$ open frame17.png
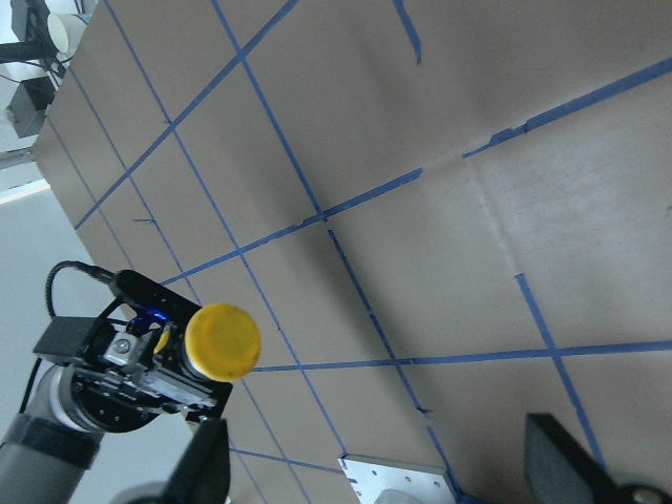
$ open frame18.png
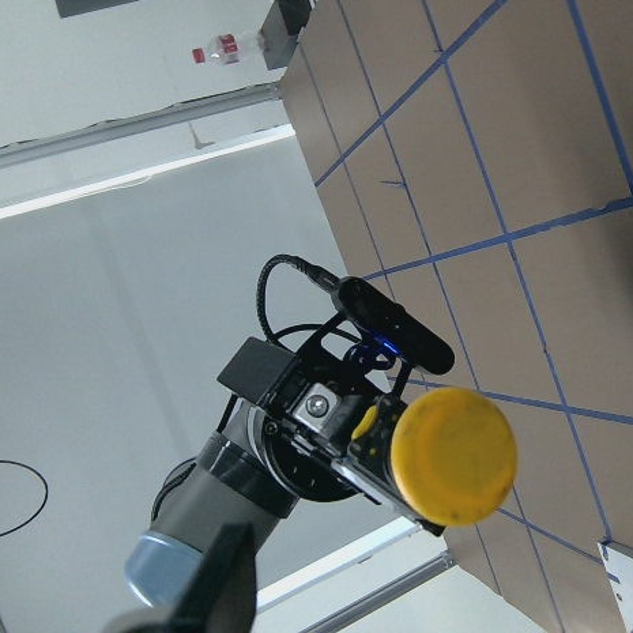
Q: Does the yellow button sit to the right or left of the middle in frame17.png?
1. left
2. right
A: 1
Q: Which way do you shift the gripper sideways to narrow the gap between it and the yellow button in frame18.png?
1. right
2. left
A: 1
